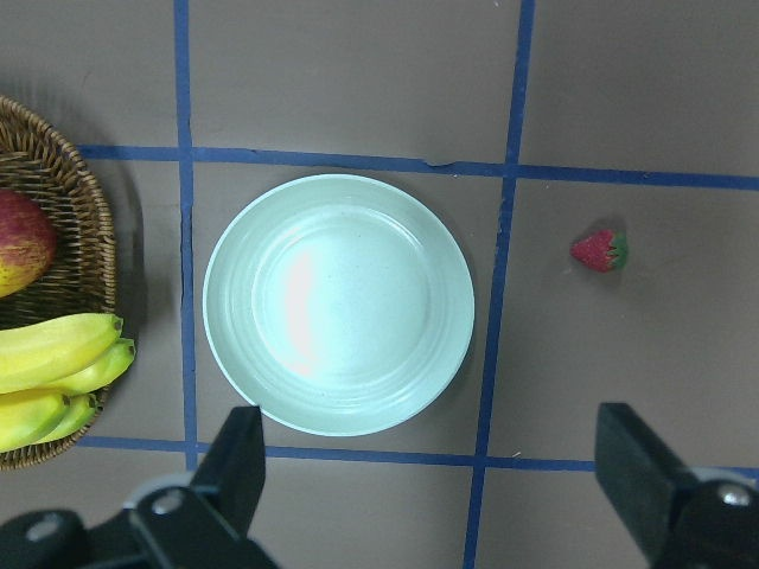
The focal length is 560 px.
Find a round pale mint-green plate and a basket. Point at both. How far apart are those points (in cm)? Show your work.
Round pale mint-green plate: at (338, 296), depth: about 42.2 cm
Basket: at (43, 166), depth: about 39.8 cm
Gap across the image: about 23.1 cm
Depth gap = 42.2 - 39.8 = 2.4 cm
Straight-line distance = sqrt(gap across the image^2 + depth gap^2) = sqrt(23.1^2 + 2.4^2) = 23.2 cm
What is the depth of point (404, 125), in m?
0.401
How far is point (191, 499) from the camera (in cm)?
10.1
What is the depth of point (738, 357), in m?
0.441
